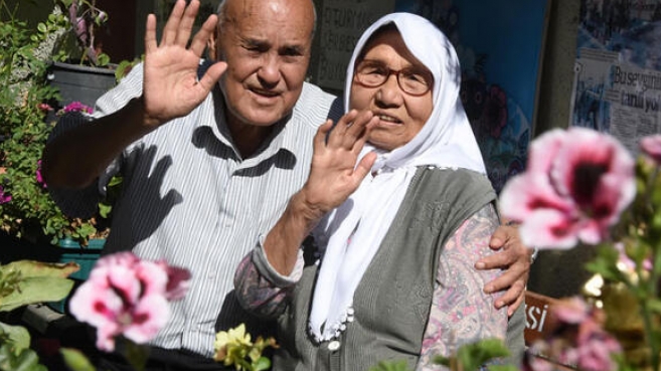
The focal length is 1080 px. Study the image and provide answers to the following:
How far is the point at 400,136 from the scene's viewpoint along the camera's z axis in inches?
104

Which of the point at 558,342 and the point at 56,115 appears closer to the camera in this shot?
the point at 558,342

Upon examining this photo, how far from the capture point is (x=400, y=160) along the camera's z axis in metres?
2.63

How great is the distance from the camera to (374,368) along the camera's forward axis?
1113 mm

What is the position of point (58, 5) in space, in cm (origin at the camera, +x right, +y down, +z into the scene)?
(-162, -107, 637)

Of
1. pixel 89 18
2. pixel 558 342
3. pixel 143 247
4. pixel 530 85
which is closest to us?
pixel 558 342

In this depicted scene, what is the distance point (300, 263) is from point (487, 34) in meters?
2.83

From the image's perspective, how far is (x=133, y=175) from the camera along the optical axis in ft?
9.37

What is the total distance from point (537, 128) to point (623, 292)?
3.83 m

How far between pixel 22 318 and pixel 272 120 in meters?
2.54

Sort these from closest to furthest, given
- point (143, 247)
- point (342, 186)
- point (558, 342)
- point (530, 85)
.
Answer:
1. point (558, 342)
2. point (342, 186)
3. point (143, 247)
4. point (530, 85)

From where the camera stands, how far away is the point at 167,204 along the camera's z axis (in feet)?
9.24

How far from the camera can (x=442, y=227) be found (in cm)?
248

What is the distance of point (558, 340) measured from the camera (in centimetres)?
85

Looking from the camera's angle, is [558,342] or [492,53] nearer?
[558,342]

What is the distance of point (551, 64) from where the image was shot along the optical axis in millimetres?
4722

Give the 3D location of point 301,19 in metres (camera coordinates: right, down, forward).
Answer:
(-0.08, -0.44, 2.85)

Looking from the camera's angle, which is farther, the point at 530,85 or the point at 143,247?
the point at 530,85

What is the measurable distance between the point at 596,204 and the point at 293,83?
206 centimetres

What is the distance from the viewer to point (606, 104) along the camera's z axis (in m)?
4.37

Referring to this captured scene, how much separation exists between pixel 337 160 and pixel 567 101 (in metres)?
2.54

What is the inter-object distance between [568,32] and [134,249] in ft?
8.26

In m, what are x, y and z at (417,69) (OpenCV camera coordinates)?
(0.21, -0.29, 2.66)
